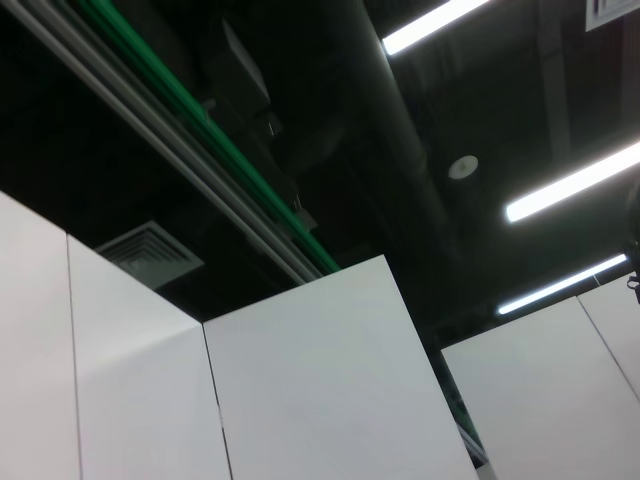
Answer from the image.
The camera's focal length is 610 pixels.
| pixel (330, 423) / pixel (542, 139) distance (millimetres) | 3075 |
| pixel (142, 377)/pixel (542, 139) closer to camera | pixel (142, 377) |
| pixel (68, 423) vs pixel (241, 407) nearer | pixel (68, 423) |
